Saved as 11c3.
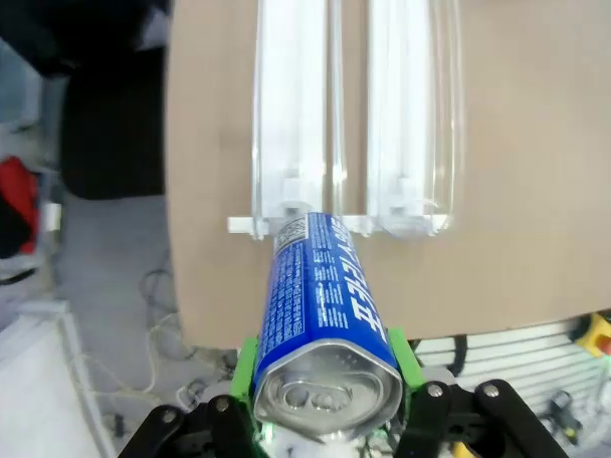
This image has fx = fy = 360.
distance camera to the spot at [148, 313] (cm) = 134.5
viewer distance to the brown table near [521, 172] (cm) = 40.0
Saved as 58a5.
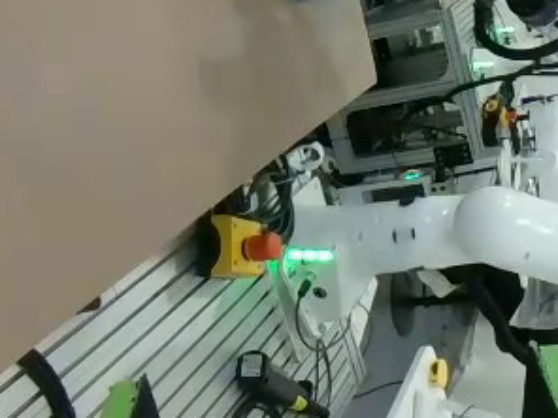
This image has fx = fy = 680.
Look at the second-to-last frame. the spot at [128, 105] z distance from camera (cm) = 80.4
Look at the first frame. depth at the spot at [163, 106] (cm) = 81.0
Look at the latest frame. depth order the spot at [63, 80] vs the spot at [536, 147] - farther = spot at [536, 147]
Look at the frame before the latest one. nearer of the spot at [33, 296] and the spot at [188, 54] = spot at [188, 54]
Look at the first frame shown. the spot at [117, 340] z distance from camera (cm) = 135.9
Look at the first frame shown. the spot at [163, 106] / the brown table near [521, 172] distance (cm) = 77.4
